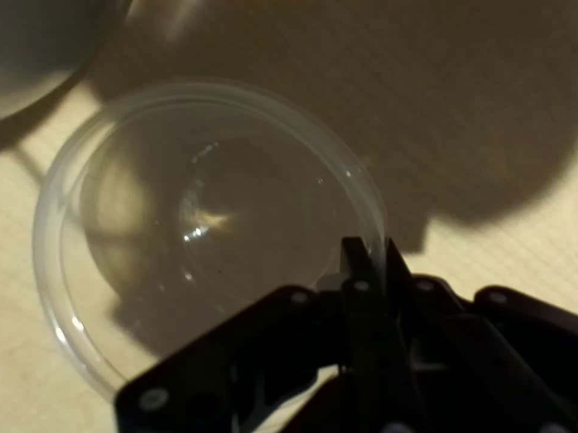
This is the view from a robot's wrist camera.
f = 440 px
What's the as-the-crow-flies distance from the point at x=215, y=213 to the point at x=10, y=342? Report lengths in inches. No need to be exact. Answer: The distance from the point at x=215, y=213 to the point at x=10, y=342 is 7 inches.
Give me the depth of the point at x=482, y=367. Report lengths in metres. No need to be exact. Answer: The point at x=482, y=367 appears at a camera distance of 0.09 metres.
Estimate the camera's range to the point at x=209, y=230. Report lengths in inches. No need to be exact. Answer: Measured from the camera, the point at x=209, y=230 is 9 inches away.
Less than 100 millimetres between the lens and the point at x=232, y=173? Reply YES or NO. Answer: NO
